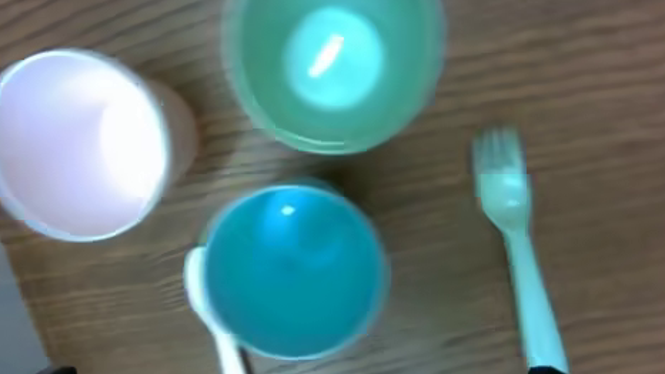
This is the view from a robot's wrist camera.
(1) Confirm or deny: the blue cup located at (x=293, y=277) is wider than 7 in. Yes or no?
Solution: No
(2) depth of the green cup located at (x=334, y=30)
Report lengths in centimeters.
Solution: 23.7 cm, roughly.
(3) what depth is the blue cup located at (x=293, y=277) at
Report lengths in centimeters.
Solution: The depth is 20.8 cm.
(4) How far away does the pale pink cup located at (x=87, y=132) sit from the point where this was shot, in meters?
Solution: Approximately 0.230 m.
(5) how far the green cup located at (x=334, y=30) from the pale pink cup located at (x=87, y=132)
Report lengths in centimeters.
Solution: roughly 13.5 cm
